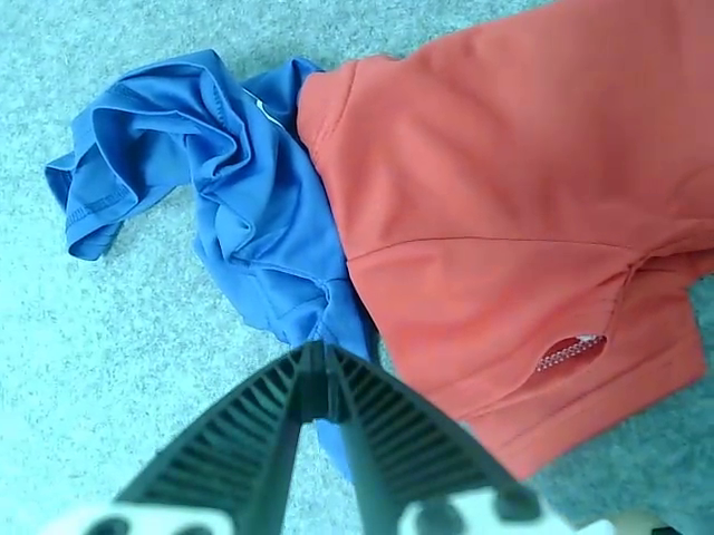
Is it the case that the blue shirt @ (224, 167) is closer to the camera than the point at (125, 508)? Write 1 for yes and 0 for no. 0
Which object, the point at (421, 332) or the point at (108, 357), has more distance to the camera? point at (108, 357)
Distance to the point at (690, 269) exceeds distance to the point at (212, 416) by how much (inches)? 4.8
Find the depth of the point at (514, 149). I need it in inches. 9.7
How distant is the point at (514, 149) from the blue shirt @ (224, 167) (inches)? 5.5
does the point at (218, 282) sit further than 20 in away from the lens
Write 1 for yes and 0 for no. 0
